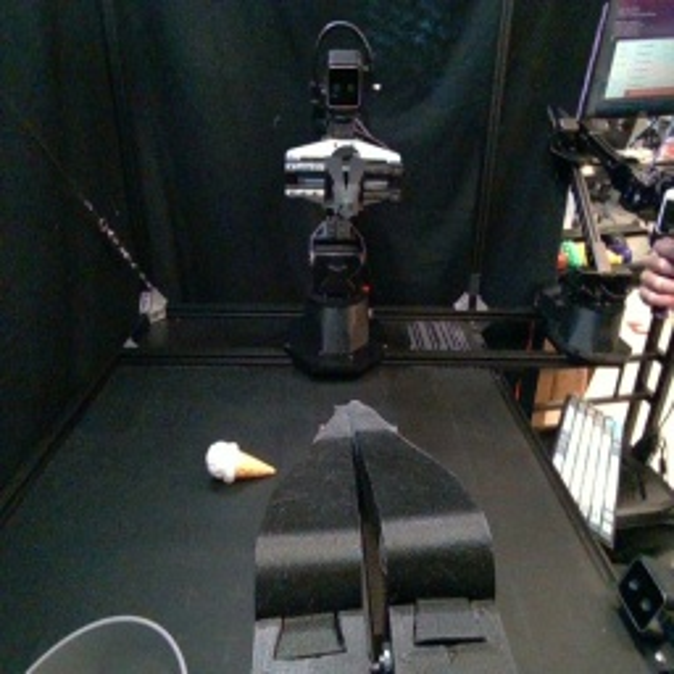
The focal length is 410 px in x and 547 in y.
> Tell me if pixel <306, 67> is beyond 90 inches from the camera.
no
